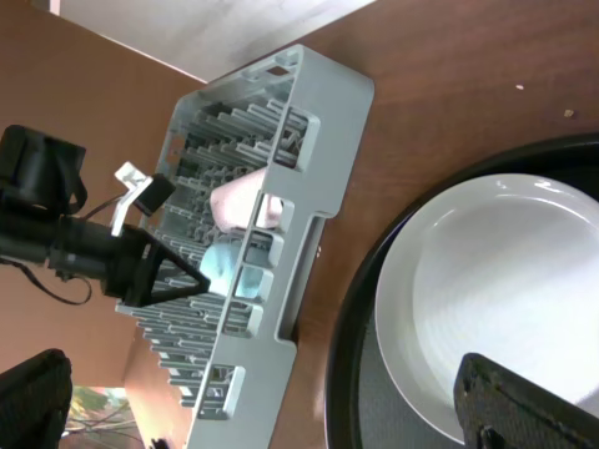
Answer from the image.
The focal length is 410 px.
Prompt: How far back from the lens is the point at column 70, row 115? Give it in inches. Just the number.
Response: 32.9

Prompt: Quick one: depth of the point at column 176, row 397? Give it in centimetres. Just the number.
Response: 70.4

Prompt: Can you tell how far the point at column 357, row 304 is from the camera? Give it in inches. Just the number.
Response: 15.6

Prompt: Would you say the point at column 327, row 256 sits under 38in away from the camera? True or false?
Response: True

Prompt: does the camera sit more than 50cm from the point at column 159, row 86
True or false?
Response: True

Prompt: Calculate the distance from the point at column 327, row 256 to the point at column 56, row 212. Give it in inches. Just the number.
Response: 11.4

